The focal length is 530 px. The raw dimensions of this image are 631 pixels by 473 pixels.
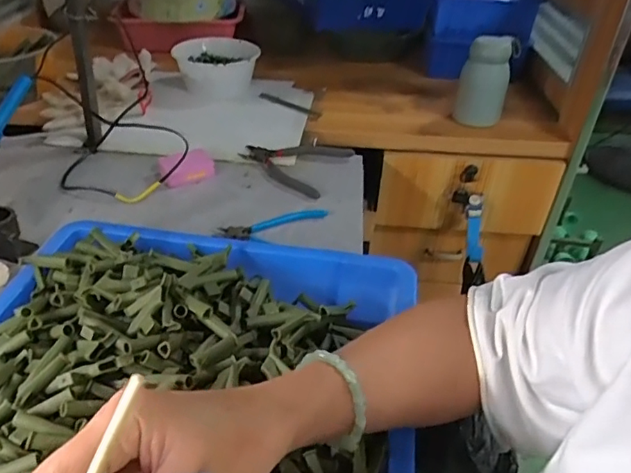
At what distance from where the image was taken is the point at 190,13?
51.12 inches

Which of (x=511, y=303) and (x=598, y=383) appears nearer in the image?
(x=598, y=383)

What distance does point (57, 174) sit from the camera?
0.821 metres

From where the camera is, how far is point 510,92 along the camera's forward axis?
1.072 metres

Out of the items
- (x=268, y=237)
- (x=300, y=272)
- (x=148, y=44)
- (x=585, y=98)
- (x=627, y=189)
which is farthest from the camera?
(x=627, y=189)

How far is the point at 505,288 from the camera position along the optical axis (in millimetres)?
378

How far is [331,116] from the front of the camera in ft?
3.246

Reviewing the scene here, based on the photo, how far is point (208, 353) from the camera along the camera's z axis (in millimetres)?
406

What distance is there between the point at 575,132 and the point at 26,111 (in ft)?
3.250

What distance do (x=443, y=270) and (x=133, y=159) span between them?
2.136 feet

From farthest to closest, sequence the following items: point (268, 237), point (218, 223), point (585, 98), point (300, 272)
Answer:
point (585, 98) > point (218, 223) > point (268, 237) > point (300, 272)

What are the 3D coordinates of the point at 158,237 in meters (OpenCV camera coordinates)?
(-0.167, 0.001, 0.559)

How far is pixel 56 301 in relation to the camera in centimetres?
44.1

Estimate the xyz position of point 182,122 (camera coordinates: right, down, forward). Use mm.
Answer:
(-249, -213, 982)

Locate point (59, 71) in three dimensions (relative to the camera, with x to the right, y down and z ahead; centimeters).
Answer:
(-54.0, -35.0, 109.3)

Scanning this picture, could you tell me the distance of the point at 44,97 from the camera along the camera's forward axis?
0.961 m

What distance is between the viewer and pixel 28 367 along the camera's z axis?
15.58 inches

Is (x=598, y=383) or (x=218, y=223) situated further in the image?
(x=218, y=223)

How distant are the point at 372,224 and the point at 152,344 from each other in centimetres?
68.5

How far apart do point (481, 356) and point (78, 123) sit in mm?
813

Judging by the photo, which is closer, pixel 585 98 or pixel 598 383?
pixel 598 383

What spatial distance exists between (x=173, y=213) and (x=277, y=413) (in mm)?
520

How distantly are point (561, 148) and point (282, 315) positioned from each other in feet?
2.215
